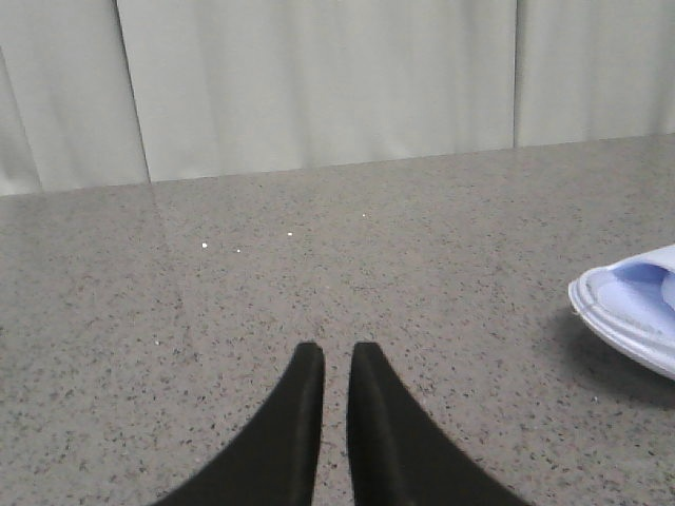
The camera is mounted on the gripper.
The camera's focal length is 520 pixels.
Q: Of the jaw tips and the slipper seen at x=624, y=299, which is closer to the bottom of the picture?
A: The jaw tips are nearer the bottom of the picture than the slipper seen at x=624, y=299.
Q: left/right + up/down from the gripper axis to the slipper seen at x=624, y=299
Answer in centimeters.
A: It's 14.1 cm to the right and 4.8 cm down.
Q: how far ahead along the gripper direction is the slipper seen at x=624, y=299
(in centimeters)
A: Still 12.7 cm.
